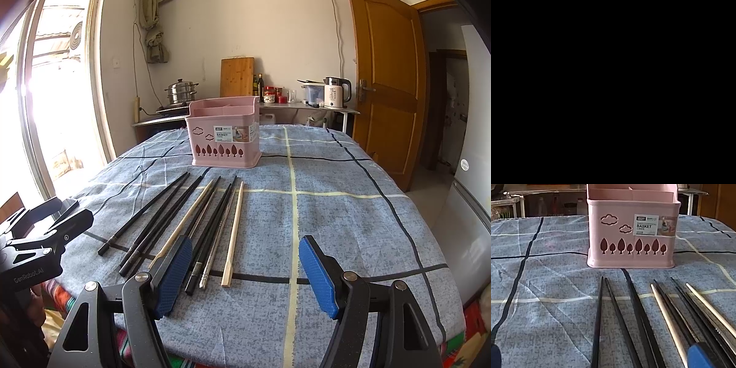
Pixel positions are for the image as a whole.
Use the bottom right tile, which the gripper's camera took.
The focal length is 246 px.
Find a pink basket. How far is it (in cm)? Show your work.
Pixel: (632, 226)
Endpoints: (588, 222), (676, 222)
Apparent size = 676 − 588 = 88 px
Physical size ≈ 13.8 cm
Distance from the camera = focal length × physical size ÷ apparent size = 246 × 13.8 ÷ 88 = 38.6 cm
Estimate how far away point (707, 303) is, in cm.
28.6
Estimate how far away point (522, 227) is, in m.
0.61
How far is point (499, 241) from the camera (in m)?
0.51
